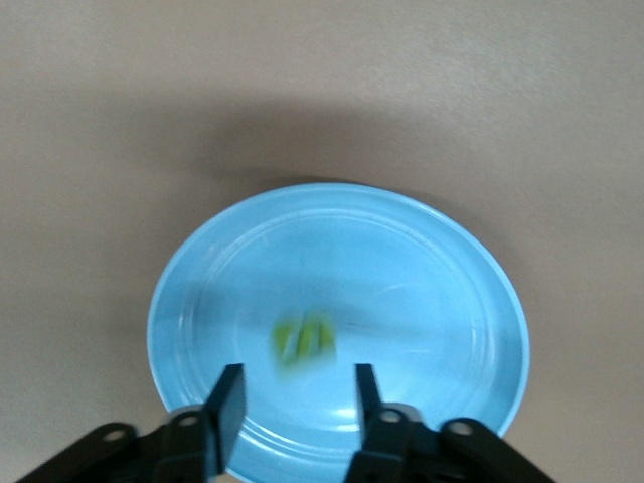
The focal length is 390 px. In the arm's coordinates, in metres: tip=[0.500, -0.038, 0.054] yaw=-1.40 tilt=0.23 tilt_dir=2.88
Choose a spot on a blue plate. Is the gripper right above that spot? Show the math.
Blue plate: pixel (419, 301)
Going straight down, the gripper lands at: (312, 321)
Offset right in the picture ≈ 0.056 m
Offset up in the picture ≈ 0.013 m
Picture right, in the arm's axes = (cos(yaw), sin(yaw)) = (cos(-1.40), sin(-1.40)) = (0.170, -0.985)
Picture up, in the arm's axes = (-sin(yaw), cos(yaw)) = (0.985, 0.170)
Move = offset right * picture right + offset up * picture up = 0.056 * (0.170, -0.985) + 0.013 * (0.985, 0.170) = (0.022, -0.053) m
New position = tip + move = (0.500, -0.038) + (0.022, -0.053) = (0.522, -0.091) m
Length of the move = sqrt(0.022^2 + (-0.053)^2) = 0.057 m
Lined up (within 0.02 m)? 0.057 >= 0.02, so no
